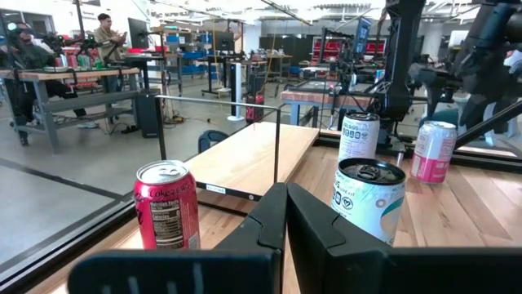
1. How far are the gripper fingertips from the pale can at pixel column 369, row 184, in m? A rough figure will do. Return JSON.
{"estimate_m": 0.12}
2. From where the fingers are now, what move reaches the red can at pixel column 165, row 197? Give all three directions. (Unit: m) A rough figure will do. Return JSON. Count right and down and forward as positive.
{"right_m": -0.11, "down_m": 0.08, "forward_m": 0.13}
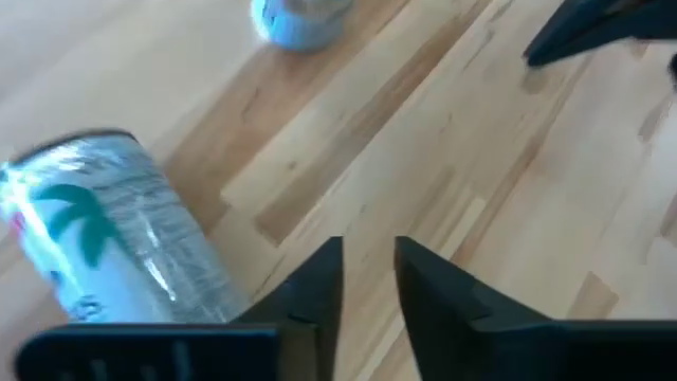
3. How far are the gripper fingertips from the can at pixel column 299, row 24, in m? A rough figure will do. Return JSON.
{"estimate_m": 0.14}
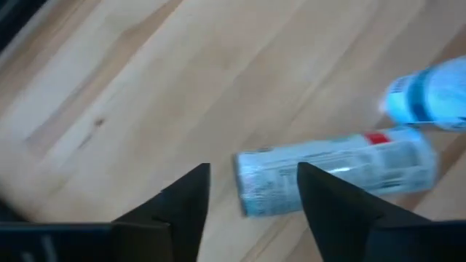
4. How far are the gripper fingertips from the can at pixel column 384, row 159, in m? A rough figure will do. Return JSON.
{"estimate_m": 0.09}
